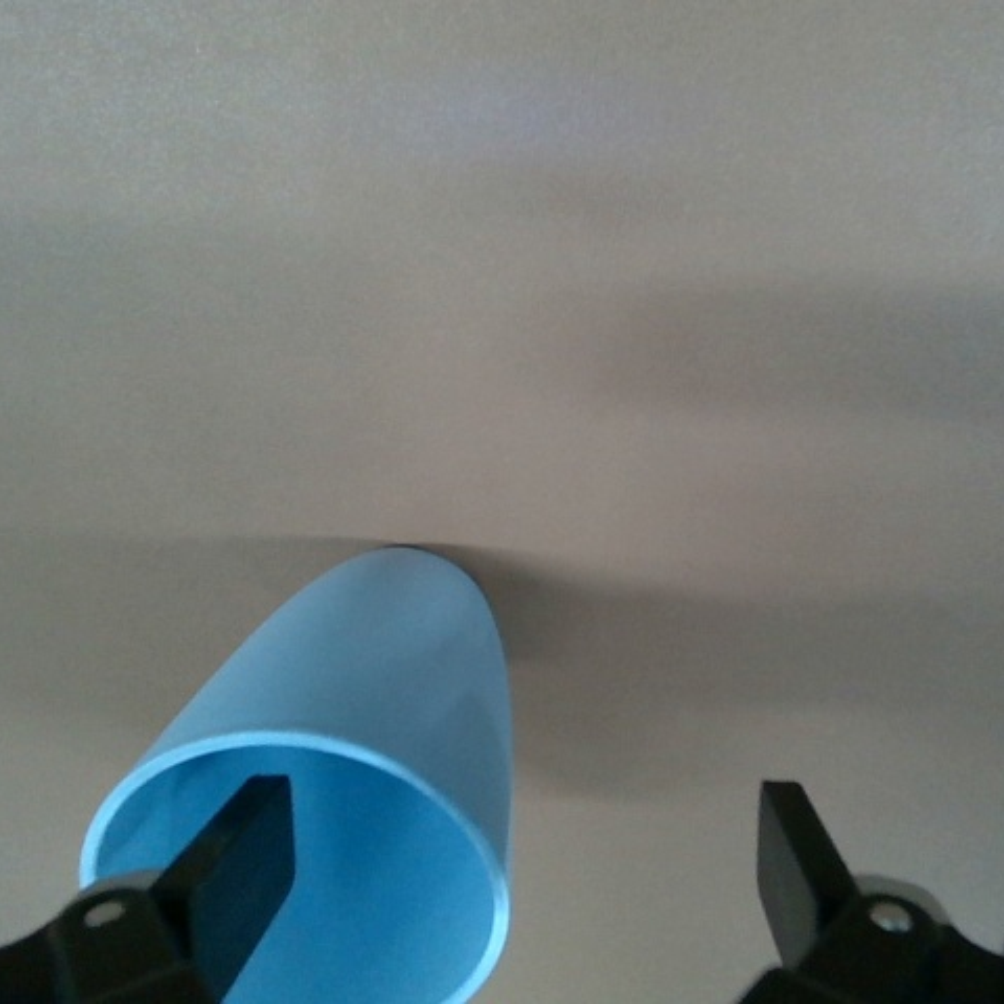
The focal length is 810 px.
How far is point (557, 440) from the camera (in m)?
0.224
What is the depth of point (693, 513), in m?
0.231
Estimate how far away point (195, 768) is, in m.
0.180
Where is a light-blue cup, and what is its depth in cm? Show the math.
Location: (364, 695)
Edge pixels: (128, 776), (511, 776)
Size in pixels = 511 - 128 = 383 px
Real size ≈ 7.0 cm
Depth = focal length * real size / size in pixels = 810 * 7.0 / 383 = 14.8 cm
